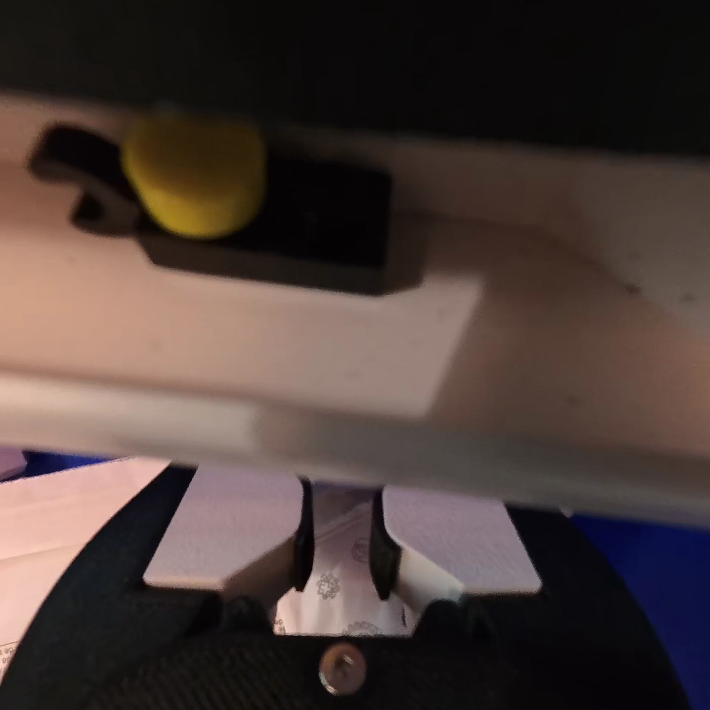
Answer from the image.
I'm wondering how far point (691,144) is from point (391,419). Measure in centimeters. roughly 2.6 cm
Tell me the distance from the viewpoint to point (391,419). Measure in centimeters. roughly 3.6 cm
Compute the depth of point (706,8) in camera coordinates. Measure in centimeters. roughly 1.9 cm
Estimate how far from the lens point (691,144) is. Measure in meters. roughly 0.023 m
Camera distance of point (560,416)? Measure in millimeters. roughly 37 mm
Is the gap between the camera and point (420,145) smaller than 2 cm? no
